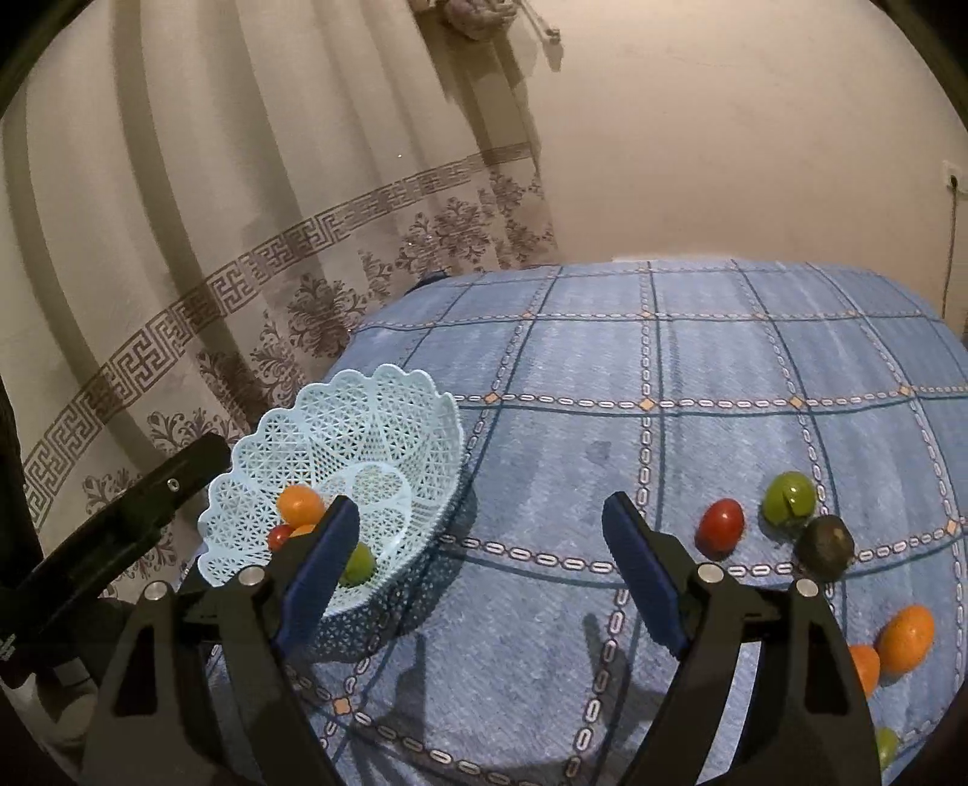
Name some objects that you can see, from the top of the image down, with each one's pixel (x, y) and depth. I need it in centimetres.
1. light blue plastic basket: [387, 441], 29.6 cm
2. orange fruit: [299, 505], 23.5 cm
3. red tomato: [721, 528], 15.6 cm
4. red tomato: [277, 536], 22.5 cm
5. green fruit: [361, 566], 20.2 cm

